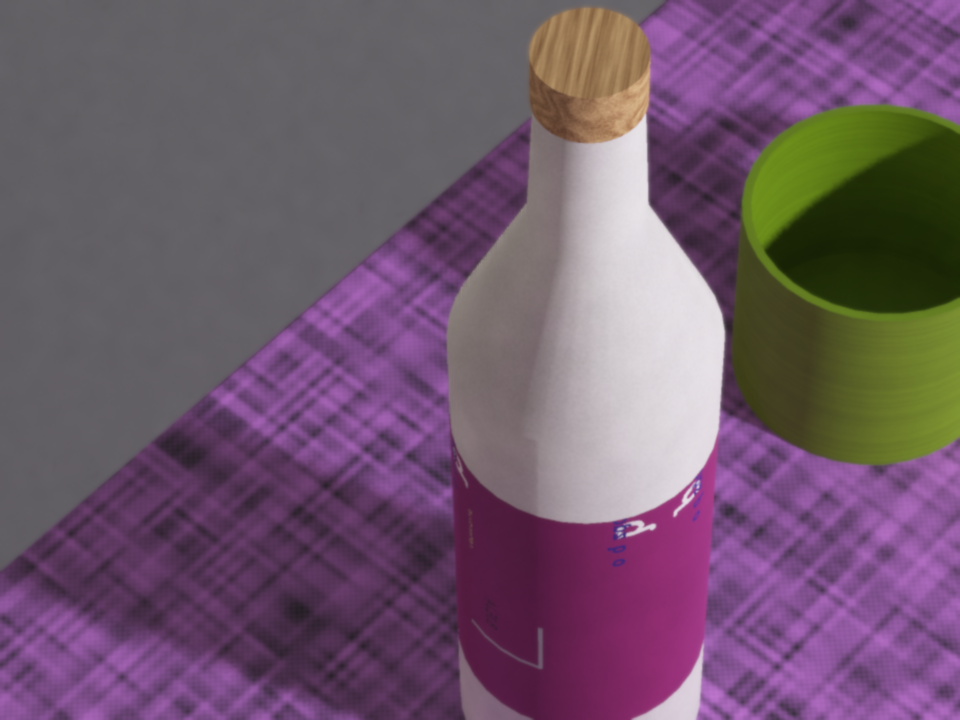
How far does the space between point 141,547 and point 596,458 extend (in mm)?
250

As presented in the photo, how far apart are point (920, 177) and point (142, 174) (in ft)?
4.10

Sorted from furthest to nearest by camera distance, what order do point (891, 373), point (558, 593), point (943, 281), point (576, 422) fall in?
point (943, 281) > point (891, 373) > point (558, 593) > point (576, 422)

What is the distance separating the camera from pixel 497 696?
3.389 feet

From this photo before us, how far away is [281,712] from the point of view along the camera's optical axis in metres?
1.08

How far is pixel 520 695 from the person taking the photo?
1.02 m

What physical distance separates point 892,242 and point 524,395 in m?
0.30

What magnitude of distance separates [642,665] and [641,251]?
0.17 m

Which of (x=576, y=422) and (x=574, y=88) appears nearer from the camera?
(x=574, y=88)

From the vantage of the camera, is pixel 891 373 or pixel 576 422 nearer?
pixel 576 422

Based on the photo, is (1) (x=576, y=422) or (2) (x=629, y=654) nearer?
(1) (x=576, y=422)

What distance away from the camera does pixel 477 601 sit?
1.00m

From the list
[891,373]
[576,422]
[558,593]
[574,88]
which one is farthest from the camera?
[891,373]

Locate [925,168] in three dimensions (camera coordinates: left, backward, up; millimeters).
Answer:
(-148, -1138, 64)

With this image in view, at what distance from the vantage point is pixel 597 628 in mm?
983

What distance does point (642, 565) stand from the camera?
0.96 m

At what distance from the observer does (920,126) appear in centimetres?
112.3

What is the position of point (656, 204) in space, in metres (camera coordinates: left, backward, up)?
(-0.062, -1.201, 0.055)

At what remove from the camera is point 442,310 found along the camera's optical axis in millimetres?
1174

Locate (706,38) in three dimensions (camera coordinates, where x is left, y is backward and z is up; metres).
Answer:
(-0.083, -1.247, 0.117)

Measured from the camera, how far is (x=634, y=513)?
0.94 metres

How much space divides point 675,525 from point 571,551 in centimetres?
3.1

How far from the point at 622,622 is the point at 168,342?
1290 millimetres
